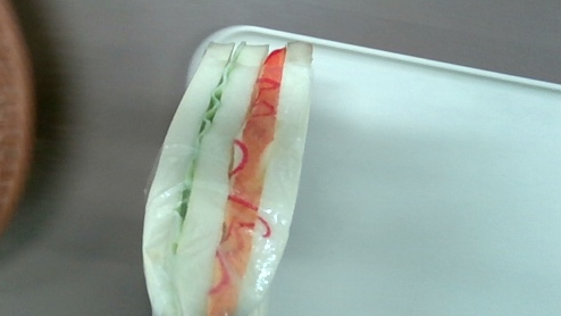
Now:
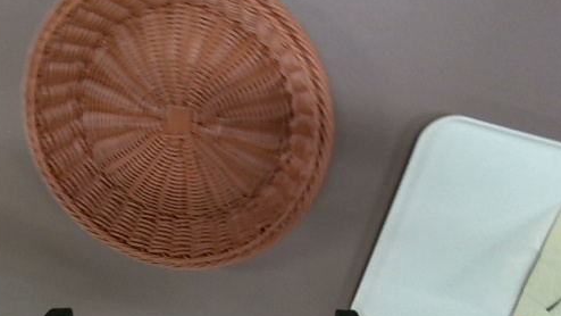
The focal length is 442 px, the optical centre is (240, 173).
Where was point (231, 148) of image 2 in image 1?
out of view
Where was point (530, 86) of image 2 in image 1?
out of view
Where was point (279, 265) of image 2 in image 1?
[53, 283]
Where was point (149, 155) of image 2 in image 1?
out of view
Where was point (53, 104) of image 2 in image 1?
out of view
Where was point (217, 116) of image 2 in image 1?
out of view
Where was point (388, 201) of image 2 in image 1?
hidden
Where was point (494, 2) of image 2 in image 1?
out of view
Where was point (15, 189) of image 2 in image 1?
out of view
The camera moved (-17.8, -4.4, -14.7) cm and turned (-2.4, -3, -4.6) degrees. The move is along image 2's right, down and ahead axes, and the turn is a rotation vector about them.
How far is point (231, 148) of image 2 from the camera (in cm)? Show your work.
In image 1: out of view, so can't triangulate
Depth by eye: about 44.7 cm
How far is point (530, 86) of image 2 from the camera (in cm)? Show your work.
In image 1: out of view, so can't triangulate
Depth by eye: about 40.4 cm
